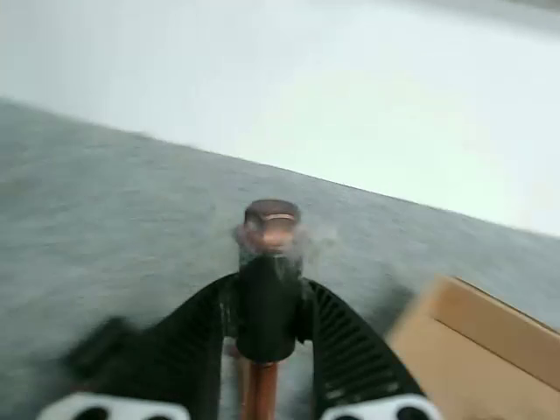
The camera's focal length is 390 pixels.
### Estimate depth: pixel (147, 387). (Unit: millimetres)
77 mm

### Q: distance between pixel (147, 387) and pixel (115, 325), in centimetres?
18 cm

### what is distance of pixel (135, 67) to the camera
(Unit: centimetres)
45 cm

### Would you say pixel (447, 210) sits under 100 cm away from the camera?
yes

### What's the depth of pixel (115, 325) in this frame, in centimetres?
23 cm

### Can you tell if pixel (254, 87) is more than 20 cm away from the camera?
yes

